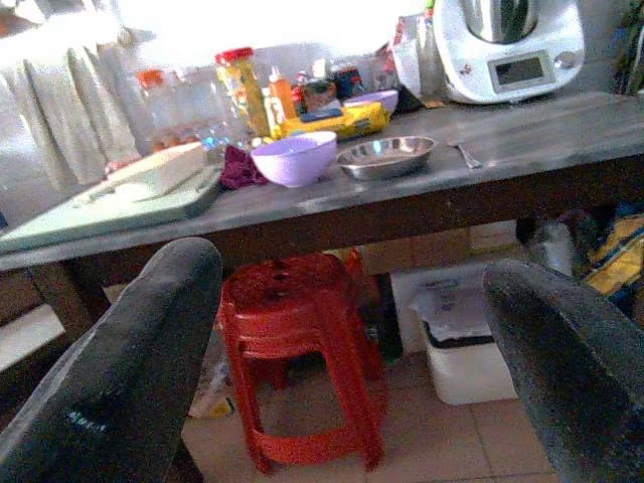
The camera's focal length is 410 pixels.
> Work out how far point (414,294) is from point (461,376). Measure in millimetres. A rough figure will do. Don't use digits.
two hundred thirty-five millimetres
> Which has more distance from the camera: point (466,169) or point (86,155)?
point (86,155)
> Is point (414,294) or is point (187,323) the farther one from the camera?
point (414,294)
